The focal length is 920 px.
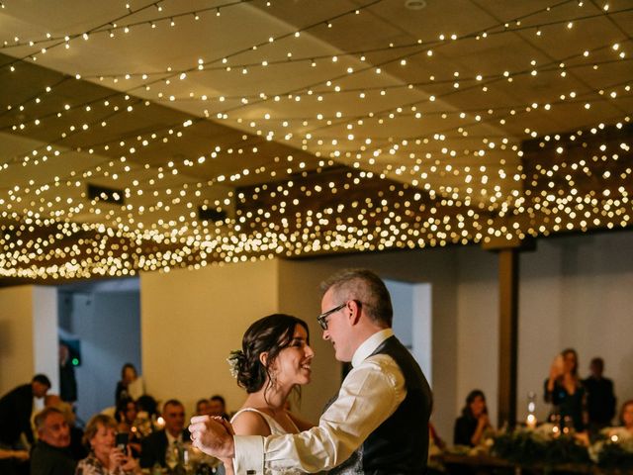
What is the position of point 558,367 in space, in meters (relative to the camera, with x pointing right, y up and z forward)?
(2.27, -1.22, 8.70)

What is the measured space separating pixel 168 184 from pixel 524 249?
3.50 meters

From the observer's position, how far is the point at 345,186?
8992 mm

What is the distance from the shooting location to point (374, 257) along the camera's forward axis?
35.2ft

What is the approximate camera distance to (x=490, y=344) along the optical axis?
11.5 m

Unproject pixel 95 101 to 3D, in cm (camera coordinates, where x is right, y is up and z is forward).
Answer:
(-149, 92, 624)

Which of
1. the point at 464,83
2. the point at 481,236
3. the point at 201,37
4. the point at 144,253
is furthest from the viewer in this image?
the point at 144,253

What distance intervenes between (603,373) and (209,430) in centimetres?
901

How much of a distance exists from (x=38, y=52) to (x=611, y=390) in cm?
685

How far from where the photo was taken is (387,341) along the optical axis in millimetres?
2238

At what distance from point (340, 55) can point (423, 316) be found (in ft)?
22.2

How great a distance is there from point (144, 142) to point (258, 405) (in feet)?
16.8

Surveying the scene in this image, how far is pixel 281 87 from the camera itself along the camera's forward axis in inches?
231

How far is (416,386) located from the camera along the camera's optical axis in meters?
2.19

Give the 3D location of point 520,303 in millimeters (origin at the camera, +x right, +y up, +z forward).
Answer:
(2436, -785, 11031)

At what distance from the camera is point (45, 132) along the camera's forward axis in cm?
712

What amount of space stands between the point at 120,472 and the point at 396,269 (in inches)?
267

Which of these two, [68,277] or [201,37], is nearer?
[201,37]

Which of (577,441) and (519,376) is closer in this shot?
(577,441)

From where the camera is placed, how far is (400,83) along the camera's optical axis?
598 cm

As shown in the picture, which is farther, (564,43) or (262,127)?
(262,127)

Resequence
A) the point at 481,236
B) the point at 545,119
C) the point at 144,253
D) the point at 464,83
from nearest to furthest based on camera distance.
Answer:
the point at 464,83 → the point at 545,119 → the point at 481,236 → the point at 144,253

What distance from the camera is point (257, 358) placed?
8.53 ft
